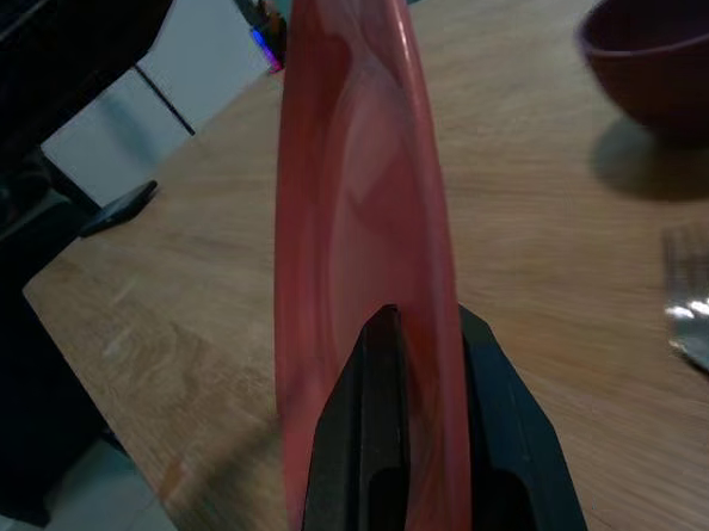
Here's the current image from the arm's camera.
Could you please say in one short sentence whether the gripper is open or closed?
The gripper is closed on a red plate.
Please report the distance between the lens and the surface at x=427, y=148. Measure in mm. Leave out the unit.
63
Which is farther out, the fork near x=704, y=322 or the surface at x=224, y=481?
surface at x=224, y=481
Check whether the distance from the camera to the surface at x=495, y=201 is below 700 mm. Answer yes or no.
yes
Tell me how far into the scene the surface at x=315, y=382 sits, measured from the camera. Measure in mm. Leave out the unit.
179
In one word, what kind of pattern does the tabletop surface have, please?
Woodgrain
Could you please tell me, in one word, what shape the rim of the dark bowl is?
Round
